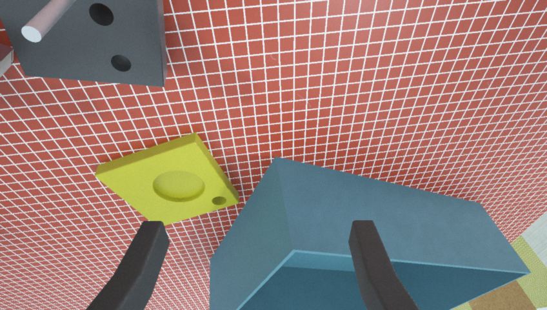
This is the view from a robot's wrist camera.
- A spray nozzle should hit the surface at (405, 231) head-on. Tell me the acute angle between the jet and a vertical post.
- Roughly 90 deg.
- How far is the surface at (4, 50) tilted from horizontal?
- Roughly 90 deg.
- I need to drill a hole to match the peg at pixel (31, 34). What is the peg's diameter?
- Roughly 0.5 centimeters.
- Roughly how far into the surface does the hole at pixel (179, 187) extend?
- Roughly 0.4 centimeters.
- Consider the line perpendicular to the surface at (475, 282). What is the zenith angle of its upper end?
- Roughly 90 deg.
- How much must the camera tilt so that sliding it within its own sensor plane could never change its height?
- Roughly 46 deg.
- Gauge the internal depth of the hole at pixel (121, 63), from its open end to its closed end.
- Roughly 0.6 centimeters.
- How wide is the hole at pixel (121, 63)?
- Roughly 0.9 centimeters.
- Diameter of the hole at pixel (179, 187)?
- Roughly 3.9 centimeters.
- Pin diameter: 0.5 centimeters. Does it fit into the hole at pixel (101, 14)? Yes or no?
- Yes.
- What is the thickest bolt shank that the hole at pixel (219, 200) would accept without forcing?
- Roughly 1.2 centimeters.
